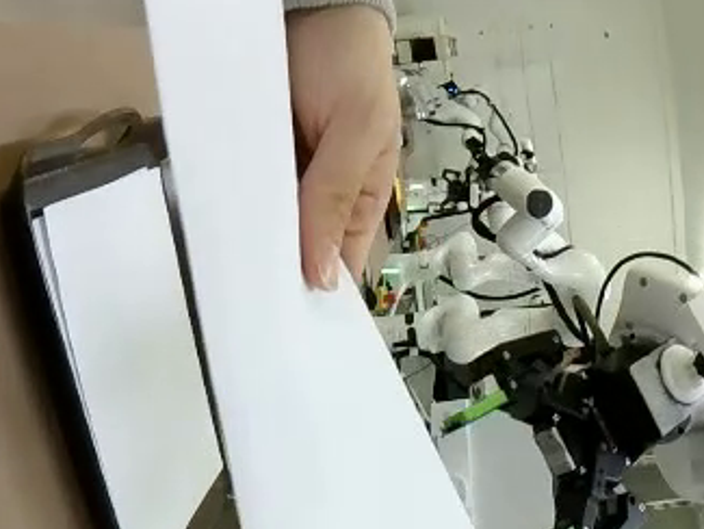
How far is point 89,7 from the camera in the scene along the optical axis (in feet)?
8.11

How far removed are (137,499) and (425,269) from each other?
2.44 metres

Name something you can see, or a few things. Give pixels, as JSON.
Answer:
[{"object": "held document", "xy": [310, 465]}]

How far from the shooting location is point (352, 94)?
11.54 inches

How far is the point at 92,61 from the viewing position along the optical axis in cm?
58.5

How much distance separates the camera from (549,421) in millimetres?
481

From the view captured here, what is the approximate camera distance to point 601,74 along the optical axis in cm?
477.5

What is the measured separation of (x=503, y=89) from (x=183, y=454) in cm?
452.1

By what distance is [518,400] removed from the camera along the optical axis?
1.555 ft

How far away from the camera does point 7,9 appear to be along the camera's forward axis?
1.98m

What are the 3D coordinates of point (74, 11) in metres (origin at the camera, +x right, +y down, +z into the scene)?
(-0.889, -0.841, 2.371)

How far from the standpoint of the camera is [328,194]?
284mm

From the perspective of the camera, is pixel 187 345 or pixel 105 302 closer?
pixel 105 302

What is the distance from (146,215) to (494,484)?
188.6cm

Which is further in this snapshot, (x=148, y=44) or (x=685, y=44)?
(x=685, y=44)

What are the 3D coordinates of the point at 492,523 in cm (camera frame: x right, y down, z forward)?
(43.1, 77.0, 224.6)

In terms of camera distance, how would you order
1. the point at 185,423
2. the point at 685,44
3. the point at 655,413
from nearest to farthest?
the point at 655,413 < the point at 185,423 < the point at 685,44

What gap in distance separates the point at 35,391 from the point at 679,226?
5.13 m
